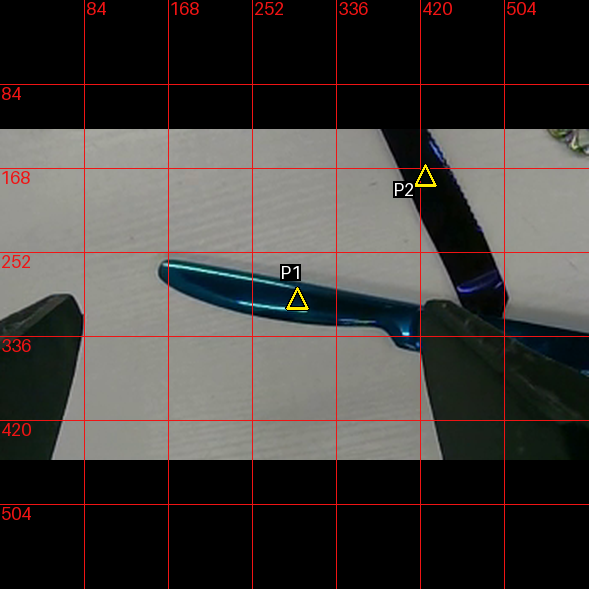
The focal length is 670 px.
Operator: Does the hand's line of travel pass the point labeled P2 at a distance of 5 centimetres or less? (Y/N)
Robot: N
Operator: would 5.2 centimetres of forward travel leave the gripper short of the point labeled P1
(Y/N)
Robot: Y
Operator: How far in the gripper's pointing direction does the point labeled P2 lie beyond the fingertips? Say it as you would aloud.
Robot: Ten centimetres
